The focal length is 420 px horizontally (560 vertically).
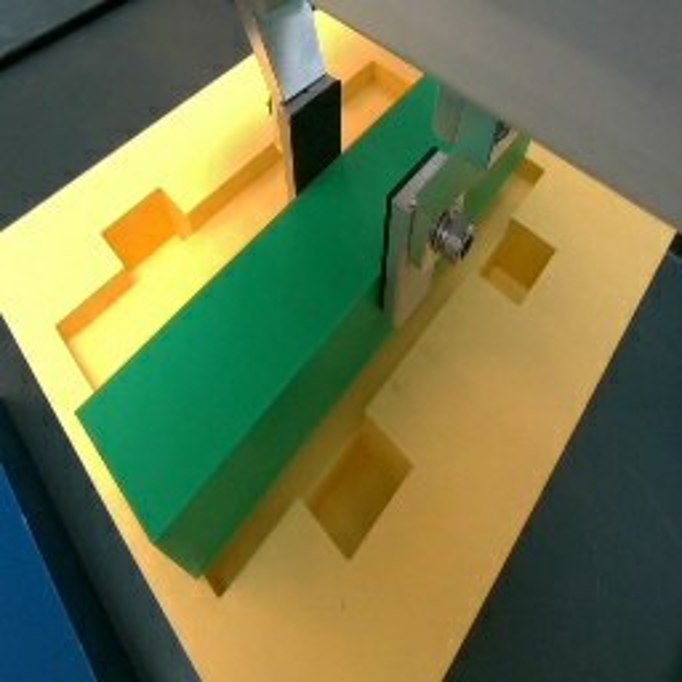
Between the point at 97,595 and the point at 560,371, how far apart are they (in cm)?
20.1

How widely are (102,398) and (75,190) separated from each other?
0.449 ft

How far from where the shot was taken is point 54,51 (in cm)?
36.3

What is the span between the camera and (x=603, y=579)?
176 millimetres

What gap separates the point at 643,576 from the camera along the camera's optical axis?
0.176 meters

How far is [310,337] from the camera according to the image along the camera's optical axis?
0.384 feet

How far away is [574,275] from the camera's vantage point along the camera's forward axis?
176mm

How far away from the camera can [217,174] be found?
0.686 ft

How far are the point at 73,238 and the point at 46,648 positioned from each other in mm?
128

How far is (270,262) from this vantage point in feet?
0.421

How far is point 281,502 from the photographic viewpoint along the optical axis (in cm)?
14.9

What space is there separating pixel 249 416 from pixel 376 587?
0.190 feet

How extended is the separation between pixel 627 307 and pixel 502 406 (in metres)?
0.067

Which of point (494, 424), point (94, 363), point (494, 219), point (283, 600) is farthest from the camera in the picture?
point (494, 219)

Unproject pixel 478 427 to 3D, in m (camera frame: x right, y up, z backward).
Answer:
(0.052, -0.023, -0.148)

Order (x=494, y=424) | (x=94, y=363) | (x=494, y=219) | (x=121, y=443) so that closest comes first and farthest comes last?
(x=121, y=443)
(x=494, y=424)
(x=94, y=363)
(x=494, y=219)

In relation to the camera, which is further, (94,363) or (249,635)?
(94,363)

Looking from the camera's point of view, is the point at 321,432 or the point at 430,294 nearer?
the point at 321,432

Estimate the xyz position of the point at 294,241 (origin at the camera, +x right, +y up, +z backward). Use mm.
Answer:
(-12, 24, -132)

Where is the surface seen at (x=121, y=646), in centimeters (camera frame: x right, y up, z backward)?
(-8.6, -9.3, -16.7)

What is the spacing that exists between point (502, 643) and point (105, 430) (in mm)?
159

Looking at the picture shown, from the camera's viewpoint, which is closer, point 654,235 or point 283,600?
point 283,600

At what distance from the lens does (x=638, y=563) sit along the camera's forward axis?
0.179m
